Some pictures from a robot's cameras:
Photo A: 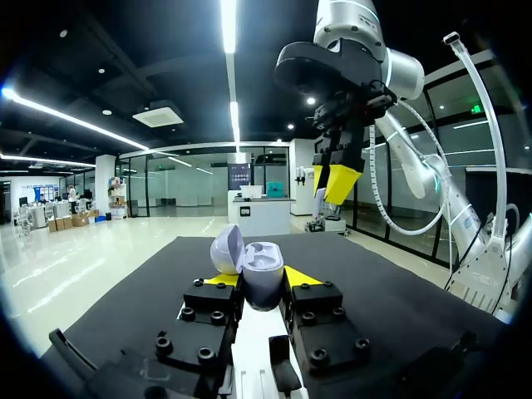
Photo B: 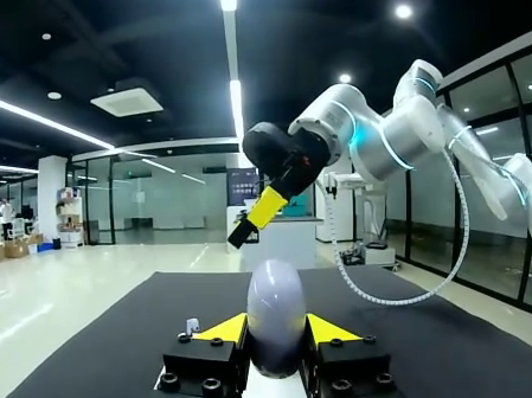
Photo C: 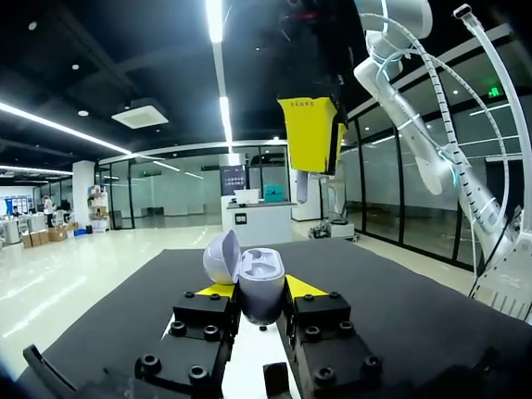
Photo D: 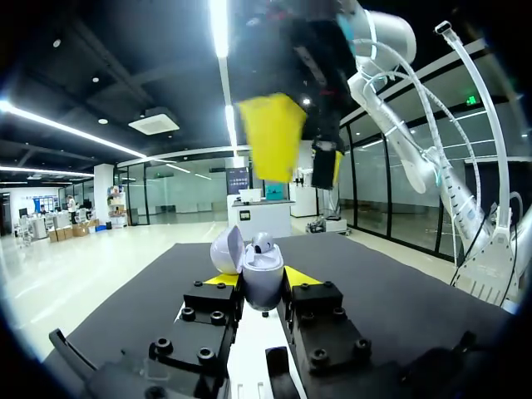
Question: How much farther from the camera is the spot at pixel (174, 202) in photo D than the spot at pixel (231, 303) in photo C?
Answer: 4.59 meters

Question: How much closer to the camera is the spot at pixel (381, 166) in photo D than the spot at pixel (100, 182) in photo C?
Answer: 1.87 meters

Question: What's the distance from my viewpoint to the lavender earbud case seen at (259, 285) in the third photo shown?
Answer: Around 0.09 meters

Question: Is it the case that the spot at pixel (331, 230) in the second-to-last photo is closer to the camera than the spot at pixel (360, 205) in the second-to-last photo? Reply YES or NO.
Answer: YES

